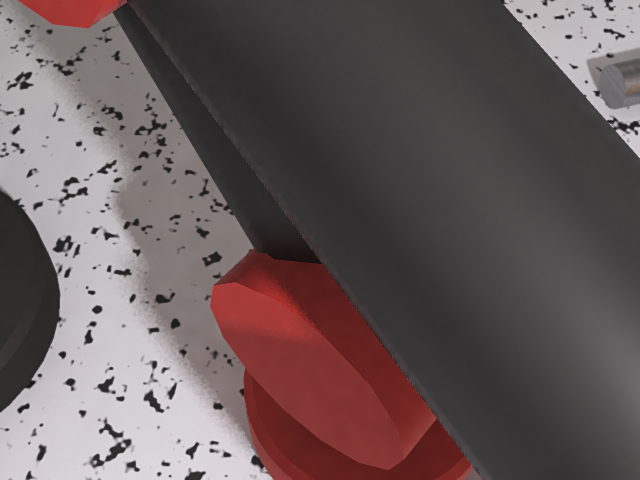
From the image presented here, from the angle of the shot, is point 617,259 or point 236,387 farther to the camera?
point 236,387

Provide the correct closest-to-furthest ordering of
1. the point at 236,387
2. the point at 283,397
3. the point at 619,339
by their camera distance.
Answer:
1. the point at 619,339
2. the point at 283,397
3. the point at 236,387

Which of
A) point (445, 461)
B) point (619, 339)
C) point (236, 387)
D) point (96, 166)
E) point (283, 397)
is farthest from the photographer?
point (96, 166)

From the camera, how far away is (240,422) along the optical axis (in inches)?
14.37

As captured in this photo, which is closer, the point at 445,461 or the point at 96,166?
the point at 445,461

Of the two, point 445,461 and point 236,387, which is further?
point 236,387

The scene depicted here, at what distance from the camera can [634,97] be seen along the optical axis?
46.2cm

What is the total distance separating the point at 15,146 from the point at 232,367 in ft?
0.62

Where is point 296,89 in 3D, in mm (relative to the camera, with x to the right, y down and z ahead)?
(-4, -28, 150)

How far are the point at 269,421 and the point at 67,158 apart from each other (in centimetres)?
21.0

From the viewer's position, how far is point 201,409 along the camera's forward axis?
0.37 metres

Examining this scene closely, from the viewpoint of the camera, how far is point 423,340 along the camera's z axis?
147 mm

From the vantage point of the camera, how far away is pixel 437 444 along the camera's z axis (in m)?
0.32

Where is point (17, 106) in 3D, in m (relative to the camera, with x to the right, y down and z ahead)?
(-0.179, -0.079, 0.472)

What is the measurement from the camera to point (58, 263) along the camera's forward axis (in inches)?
16.20

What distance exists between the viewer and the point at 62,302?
0.40m

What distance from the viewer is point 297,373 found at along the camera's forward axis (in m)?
0.26

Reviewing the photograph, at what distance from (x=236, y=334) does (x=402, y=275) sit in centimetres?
14.3

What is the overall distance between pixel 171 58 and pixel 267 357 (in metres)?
0.12

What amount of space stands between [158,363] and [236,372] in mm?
38

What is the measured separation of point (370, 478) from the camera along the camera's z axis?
31.6 centimetres

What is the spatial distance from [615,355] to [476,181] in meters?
0.04

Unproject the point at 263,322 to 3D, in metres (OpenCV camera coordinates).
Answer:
(-0.018, 0.026, 0.251)
